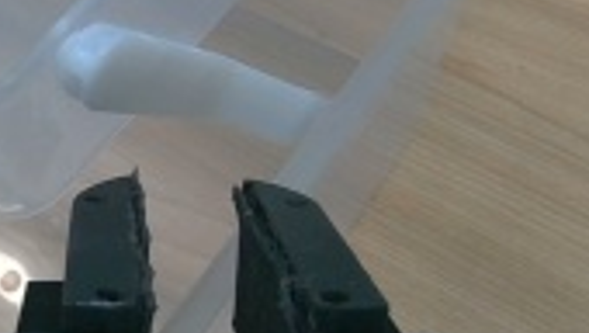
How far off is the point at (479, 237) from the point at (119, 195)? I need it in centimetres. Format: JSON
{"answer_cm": 15.5}

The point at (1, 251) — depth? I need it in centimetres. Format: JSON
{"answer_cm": 21.8}

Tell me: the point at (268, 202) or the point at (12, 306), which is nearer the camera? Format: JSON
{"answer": "point at (268, 202)"}

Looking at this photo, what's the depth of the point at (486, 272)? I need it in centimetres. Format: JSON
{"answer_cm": 23.1}

